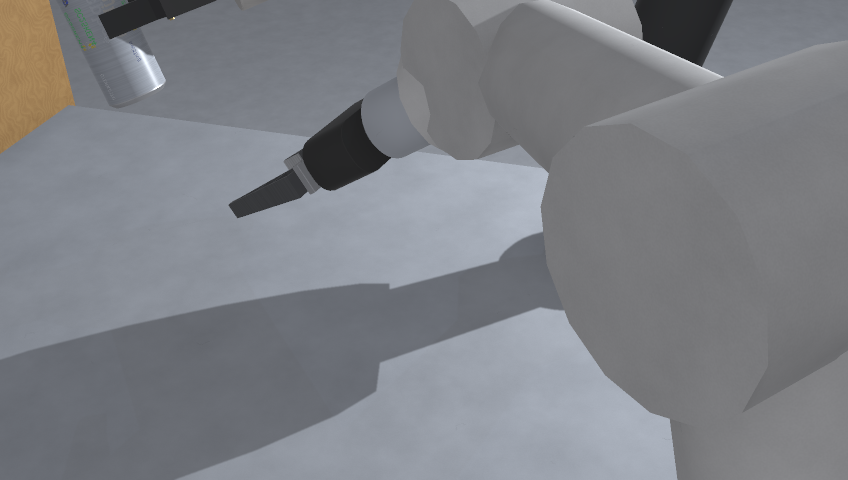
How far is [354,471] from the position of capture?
2.348 ft

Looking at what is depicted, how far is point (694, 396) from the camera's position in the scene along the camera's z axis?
1.028ft

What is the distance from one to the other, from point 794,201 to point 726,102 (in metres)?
0.04

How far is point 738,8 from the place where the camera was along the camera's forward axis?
3687mm

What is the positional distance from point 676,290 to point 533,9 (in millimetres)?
281

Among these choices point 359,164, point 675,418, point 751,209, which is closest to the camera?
point 751,209

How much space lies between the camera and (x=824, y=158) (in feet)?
0.96

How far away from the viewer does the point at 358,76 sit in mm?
3283

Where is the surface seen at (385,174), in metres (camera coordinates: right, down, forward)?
(-0.042, -0.071, 1.074)

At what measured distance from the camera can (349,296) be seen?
89.2 centimetres

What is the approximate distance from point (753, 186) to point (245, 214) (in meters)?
0.52

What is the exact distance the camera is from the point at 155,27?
12.169ft

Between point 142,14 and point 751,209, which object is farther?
point 142,14

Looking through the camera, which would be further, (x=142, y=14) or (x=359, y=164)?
(x=142, y=14)

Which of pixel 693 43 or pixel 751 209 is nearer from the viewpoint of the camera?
pixel 751 209

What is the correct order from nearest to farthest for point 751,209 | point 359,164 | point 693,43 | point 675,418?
point 751,209 → point 675,418 → point 359,164 → point 693,43

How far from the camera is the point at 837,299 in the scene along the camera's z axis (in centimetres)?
28.9

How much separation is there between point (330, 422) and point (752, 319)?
520 mm

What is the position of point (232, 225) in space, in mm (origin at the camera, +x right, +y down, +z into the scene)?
(-194, -15, 998)

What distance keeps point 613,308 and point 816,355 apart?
66 mm

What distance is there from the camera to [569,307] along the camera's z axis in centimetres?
35.9

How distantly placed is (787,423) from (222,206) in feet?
2.58

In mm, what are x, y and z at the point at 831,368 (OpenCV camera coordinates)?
(131, 41, 316)
